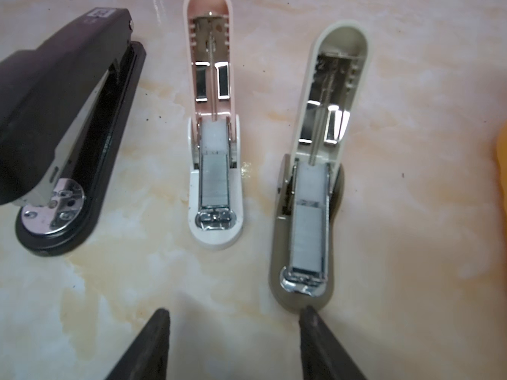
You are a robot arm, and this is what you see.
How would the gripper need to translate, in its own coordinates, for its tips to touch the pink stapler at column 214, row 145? Left: 0.7 centimetres, up: 4.1 centimetres and forward: 6.3 centimetres
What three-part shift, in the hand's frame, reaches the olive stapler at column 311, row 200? Right: 3.7 centimetres, up: 2.6 centimetres and forward: 3.7 centimetres
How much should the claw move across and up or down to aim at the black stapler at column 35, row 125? Left: 7.2 centimetres and up: 6.0 centimetres
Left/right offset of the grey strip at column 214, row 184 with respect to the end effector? Left: 0.7 centimetres
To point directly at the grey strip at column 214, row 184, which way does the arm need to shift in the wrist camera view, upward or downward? Up
